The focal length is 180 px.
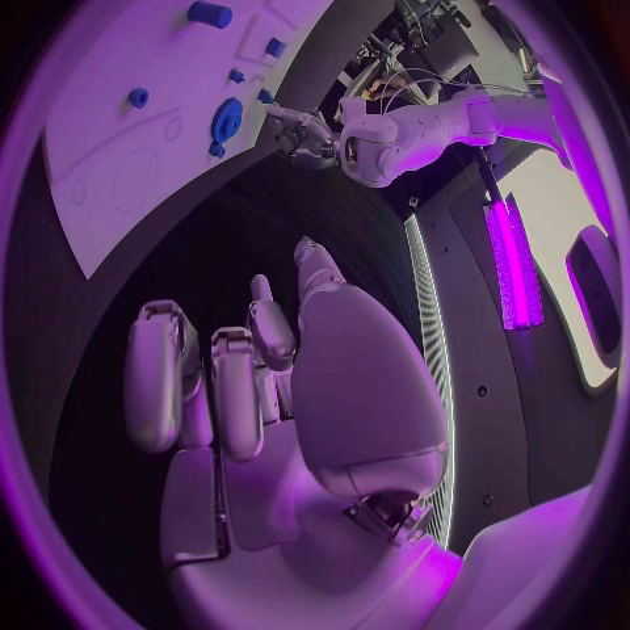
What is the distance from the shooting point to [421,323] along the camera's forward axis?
151.4 cm

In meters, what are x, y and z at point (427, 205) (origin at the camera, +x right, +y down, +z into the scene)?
(1.723, -1.294, 2.087)

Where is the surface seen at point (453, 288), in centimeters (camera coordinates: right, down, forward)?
(133.8, -20.1, 133.0)

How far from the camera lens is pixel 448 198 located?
173.5 centimetres

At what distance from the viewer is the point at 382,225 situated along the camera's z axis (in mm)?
1748

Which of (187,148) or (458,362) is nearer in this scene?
(187,148)

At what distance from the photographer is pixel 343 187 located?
58.66 inches

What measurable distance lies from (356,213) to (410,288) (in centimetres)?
80.0

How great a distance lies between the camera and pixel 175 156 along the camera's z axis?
6.17 inches

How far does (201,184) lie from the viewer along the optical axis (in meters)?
0.274

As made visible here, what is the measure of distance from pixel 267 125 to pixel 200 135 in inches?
9.39

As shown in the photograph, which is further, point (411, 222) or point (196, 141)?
point (411, 222)

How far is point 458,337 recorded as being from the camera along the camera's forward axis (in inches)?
44.78

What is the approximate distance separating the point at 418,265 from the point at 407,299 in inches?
26.54

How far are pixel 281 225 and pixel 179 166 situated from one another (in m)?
0.633

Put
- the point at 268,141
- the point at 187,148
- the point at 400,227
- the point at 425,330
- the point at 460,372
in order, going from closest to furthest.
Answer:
1. the point at 187,148
2. the point at 268,141
3. the point at 460,372
4. the point at 425,330
5. the point at 400,227

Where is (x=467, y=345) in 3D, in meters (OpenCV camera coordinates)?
(1.222, 0.192, 1.044)

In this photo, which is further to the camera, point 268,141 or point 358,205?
point 358,205

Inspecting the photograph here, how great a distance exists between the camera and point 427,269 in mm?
1708

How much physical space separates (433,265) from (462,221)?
1.864 feet

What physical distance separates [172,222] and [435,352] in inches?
67.51

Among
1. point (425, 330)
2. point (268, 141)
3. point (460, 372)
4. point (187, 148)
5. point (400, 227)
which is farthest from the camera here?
point (400, 227)

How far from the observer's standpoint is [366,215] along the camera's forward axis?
61.42 inches
